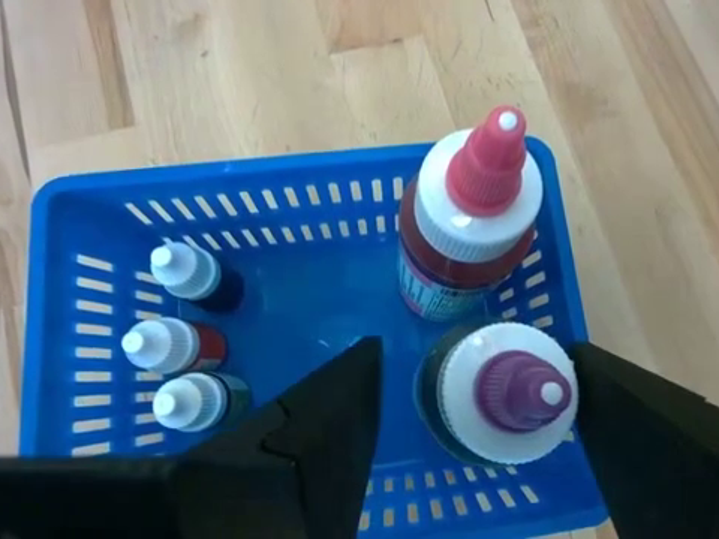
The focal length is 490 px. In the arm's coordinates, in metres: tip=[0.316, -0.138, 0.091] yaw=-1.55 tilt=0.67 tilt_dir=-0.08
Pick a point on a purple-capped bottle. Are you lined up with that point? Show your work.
Purple-capped bottle: pixel (496, 387)
Spot straight below the gripper: (477, 359)
Gap right in the picture ≈ 0.000 m
Gap up in the picture ≈ -0.008 m
Picture right, in the arm's axes = (cos(yaw), sin(yaw)) = (cos(-1.55), sin(-1.55)) = (0.021, -1.000)
Picture up, in the arm's axes = (-sin(yaw), cos(yaw)) = (1.000, 0.021)
Move = gap right × picture right + gap up × picture up = 0.000 × (0.021, -1.000) + (-0.008) × (1.000, 0.021) = (-0.008, 0.000) m
Goal = tip + move = (0.316, -0.138) + (-0.008, 0.000) = (0.308, -0.138) m
Distance to move = √((-0.008)² + 0.000²) = 0.008 m
Lined up (within 0.02 m)? 0.008 < 0.02, so yes
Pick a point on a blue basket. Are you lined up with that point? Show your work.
Blue basket: pixel (294, 216)
Spot straight below the gripper: (477, 359)
Gap right in the picture ≈ -0.055 m
Gap up in the picture ≈ 0.056 m
Picture right, in the arm's axes = (cos(yaw), sin(yaw)) = (cos(-1.55), sin(-1.55)) = (0.021, -1.000)
Picture up, in the arm's axes = (-sin(yaw), cos(yaw)) = (1.000, 0.021)
Move = gap right × picture right + gap up × picture up = -0.055 × (0.021, -1.000) + 0.056 × (1.000, 0.021) = (0.055, 0.056) m
Goal = tip + move = (0.316, -0.138) + (0.055, 0.056) = (0.371, -0.082) m
Distance to move = √(0.055² + 0.056²) = 0.078 m
Lined up (within 0.02 m)? 0.078 ≥ 0.02, so no
